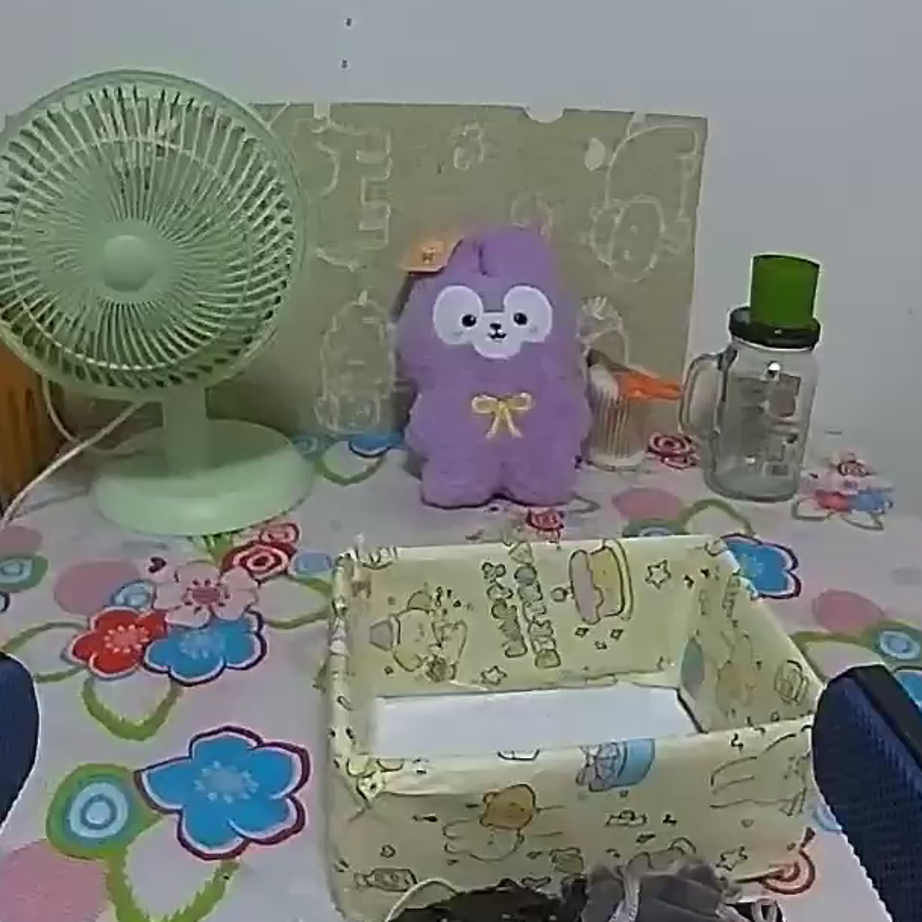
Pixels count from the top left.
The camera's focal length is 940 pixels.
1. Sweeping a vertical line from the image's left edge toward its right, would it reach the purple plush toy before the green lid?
Yes
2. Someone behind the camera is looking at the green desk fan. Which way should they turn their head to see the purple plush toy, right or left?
Right
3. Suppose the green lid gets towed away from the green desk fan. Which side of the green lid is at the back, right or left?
Left
